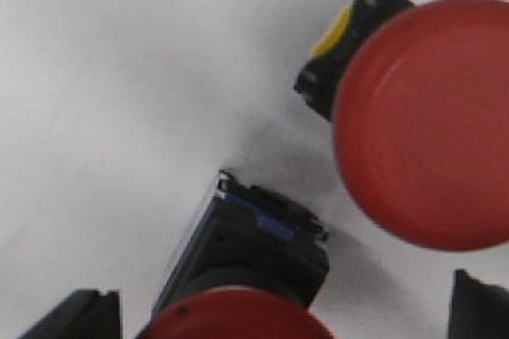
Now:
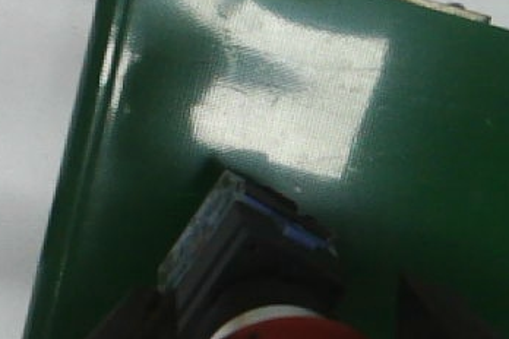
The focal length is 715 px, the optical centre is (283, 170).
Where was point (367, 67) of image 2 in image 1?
out of view
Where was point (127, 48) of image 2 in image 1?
out of view
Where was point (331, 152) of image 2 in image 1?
out of view
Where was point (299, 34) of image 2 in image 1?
out of view
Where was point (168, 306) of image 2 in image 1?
on the gripper
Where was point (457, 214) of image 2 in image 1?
out of view
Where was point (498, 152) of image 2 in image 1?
out of view
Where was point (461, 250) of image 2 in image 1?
out of view
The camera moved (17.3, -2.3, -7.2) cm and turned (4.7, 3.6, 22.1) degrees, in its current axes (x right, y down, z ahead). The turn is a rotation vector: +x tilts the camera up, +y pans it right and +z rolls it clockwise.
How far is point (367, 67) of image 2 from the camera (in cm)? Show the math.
Match in image 1: out of view, so can't triangulate
Depth ≈ 20.8 cm
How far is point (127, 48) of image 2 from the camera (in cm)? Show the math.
Match in image 1: out of view, so can't triangulate
Depth ≈ 19.9 cm
